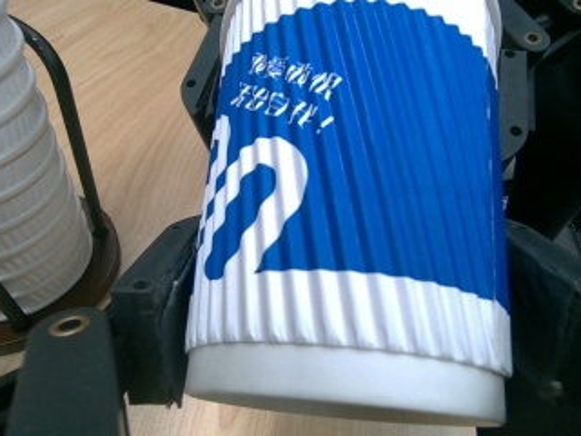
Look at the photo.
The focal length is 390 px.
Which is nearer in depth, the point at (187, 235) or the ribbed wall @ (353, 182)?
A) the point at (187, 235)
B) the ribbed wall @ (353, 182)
B
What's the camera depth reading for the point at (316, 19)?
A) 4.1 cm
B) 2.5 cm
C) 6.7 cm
C
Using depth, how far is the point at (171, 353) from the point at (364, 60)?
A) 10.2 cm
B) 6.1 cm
B
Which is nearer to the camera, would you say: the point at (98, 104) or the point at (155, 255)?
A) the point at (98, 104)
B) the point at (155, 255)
B
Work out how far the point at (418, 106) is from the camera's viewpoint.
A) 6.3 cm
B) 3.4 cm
A
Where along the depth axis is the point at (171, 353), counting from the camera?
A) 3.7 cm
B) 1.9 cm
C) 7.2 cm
C
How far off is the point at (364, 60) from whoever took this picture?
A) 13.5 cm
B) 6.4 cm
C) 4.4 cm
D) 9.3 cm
B
